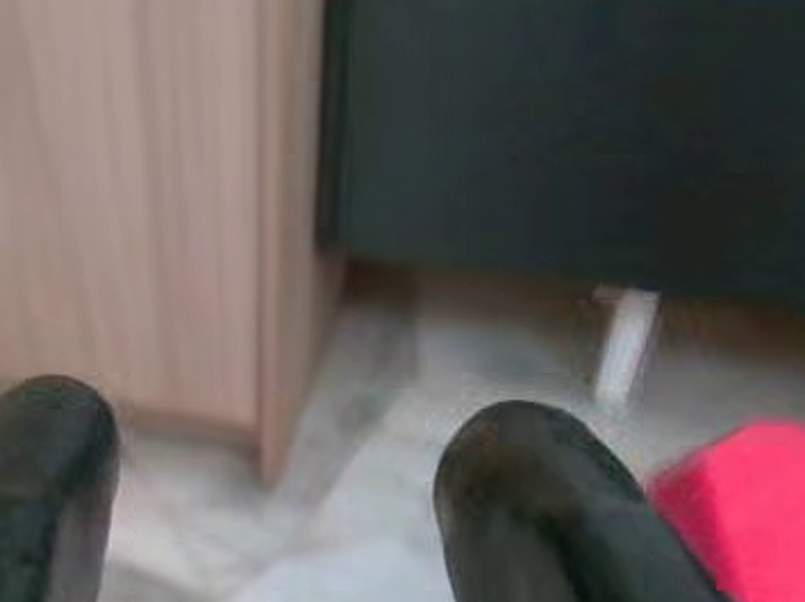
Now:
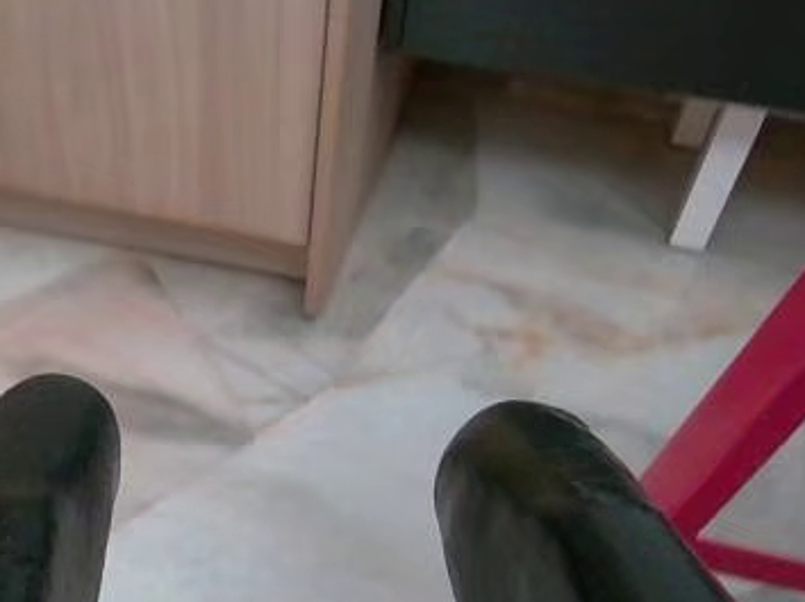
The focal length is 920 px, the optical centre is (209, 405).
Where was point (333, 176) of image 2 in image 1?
[278, 369]
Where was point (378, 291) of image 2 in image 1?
[330, 459]
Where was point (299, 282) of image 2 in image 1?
[255, 451]
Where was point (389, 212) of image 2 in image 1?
[339, 379]
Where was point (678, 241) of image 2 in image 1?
[601, 398]
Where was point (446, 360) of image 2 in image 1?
[392, 524]
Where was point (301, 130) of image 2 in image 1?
[247, 334]
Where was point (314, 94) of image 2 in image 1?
[257, 305]
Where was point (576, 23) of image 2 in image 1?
[484, 229]
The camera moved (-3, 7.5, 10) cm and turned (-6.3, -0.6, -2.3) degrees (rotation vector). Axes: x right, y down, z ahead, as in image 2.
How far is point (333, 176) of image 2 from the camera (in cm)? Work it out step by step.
In image 1: (278, 369)
Lens distortion: small
Corrected for the turn = (278, 369) rotated by (6.3, 0.6, 2.3) degrees = (292, 270)
Shift in y = 270 - 176 = 94 px
Pixels from centre = 270 - 405 = -135 px
Depth = (focal length · move down - pixels from centre · move ahead) / shift = (920 · 7.5 - (-135) · 10) / 94 = (6900 - (-1350)) / 94 = 8250 / 94 = 87.8 cm
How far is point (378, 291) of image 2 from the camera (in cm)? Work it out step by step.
In image 1: (330, 459)
Lens distortion: small
Corrected for the turn = (330, 459) rotated by (6.3, 0.6, 2.3) degrees = (339, 363)
Shift in y = 363 - 291 = 72 px
Pixels from centre = 363 - 405 = -42 px
Depth = (focal length · move down - pixels from centre · move ahead) / shift = (920 · 7.5 - (-42) · 10) / 72 = (6900 - (-420)) / 72 = 7320 / 72 = 101.7 cm
